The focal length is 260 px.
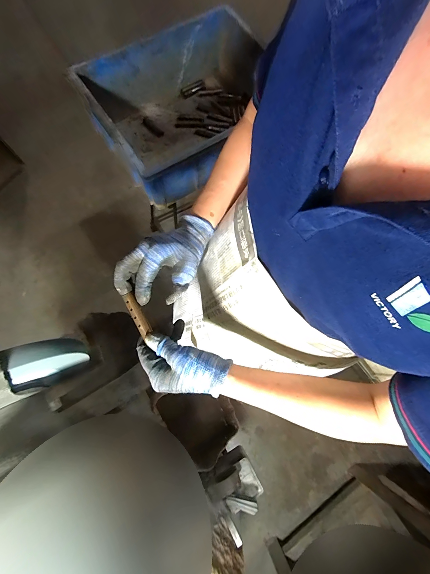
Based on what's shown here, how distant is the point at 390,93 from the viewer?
14.8 centimetres

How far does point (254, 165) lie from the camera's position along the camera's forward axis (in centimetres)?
27.0

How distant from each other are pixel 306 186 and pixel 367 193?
0.047m

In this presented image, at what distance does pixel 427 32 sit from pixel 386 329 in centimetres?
18.2

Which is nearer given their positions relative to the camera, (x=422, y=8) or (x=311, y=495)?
(x=422, y=8)

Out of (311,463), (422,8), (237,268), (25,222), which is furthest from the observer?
(25,222)

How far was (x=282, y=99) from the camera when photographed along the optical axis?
0.223 m

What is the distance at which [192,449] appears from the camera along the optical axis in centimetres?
63.4

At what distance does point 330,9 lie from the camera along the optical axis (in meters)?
0.138

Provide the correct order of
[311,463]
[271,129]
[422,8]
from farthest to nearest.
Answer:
[311,463] > [271,129] > [422,8]

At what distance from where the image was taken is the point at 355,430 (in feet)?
0.984

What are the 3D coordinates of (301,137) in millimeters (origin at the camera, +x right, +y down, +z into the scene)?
(68, -117, 201)

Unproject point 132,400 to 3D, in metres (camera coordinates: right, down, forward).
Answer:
(-0.171, 0.236, 0.535)

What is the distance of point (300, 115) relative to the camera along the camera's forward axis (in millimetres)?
202

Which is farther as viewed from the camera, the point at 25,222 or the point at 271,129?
the point at 25,222

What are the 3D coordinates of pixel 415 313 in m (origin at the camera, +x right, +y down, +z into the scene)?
(0.141, 0.018, 0.180)

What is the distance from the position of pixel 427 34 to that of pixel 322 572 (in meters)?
1.494

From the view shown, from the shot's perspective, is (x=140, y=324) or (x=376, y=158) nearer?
(x=376, y=158)

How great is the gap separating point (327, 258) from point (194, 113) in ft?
2.576

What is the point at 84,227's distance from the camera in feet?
4.968

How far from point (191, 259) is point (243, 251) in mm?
70

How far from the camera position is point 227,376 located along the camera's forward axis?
12.25 inches
